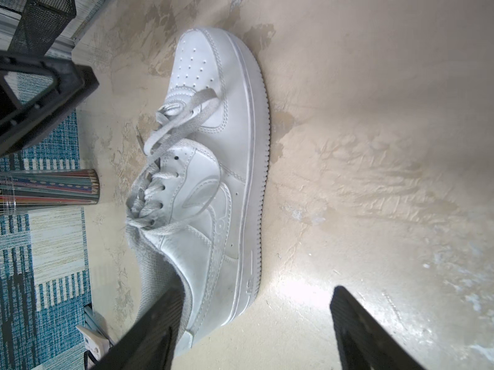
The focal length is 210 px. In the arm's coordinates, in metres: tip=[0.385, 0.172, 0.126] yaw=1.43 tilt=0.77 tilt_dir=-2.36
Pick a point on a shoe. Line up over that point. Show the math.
Shoe: pixel (196, 193)
Where the gripper would land: (329, 241)
Error right in the picture ≈ -0.082 m
Error up in the picture ≈ 0.039 m
Picture right, in the arm's axes = (cos(yaw), sin(yaw)) = (cos(1.43), sin(1.43)) = (0.140, 0.990)
Picture up, in the arm's axes = (-sin(yaw), cos(yaw)) = (-0.990, 0.140)
Move = error right × picture right + error up × picture up = -0.082 × (0.140, 0.990) + 0.039 × (-0.990, 0.140) = (-0.050, -0.076) m
New position = tip + move = (0.385, 0.172) + (-0.050, -0.076) = (0.335, 0.096) m
Length of the move = √((-0.050)² + (-0.076)²) = 0.091 m
Lined up to begin with (within 0.02 m)? 0.091 ≥ 0.02, so no
